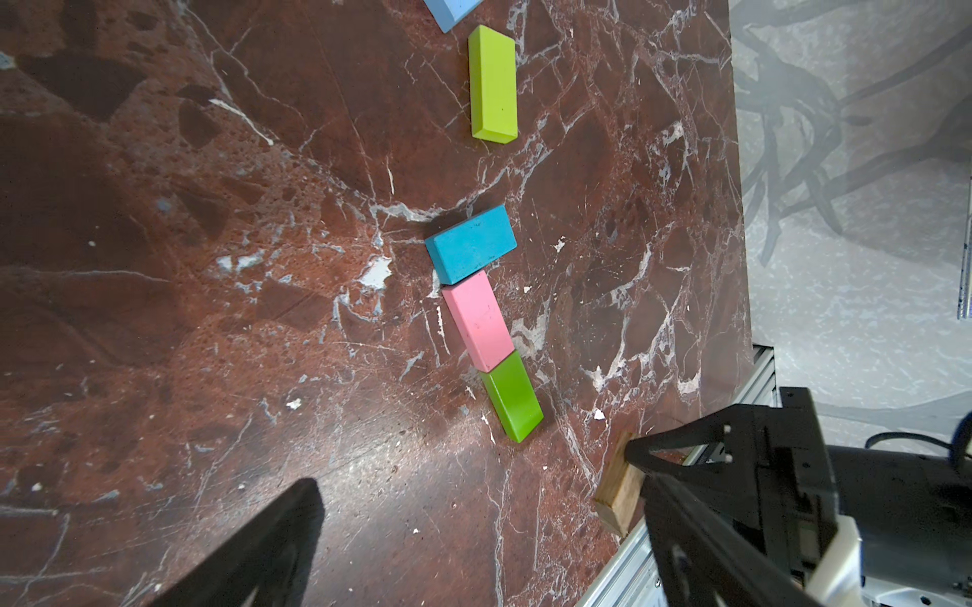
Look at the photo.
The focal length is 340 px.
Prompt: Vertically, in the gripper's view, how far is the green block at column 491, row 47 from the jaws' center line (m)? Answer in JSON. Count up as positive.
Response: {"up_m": 0.127}

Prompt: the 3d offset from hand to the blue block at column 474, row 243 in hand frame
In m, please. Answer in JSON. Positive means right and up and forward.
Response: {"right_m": -0.007, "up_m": 0.020, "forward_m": 0.152}

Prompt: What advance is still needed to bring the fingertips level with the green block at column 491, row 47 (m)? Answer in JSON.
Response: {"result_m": 0.207}

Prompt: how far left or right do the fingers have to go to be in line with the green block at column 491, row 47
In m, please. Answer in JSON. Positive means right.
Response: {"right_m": 0.005}

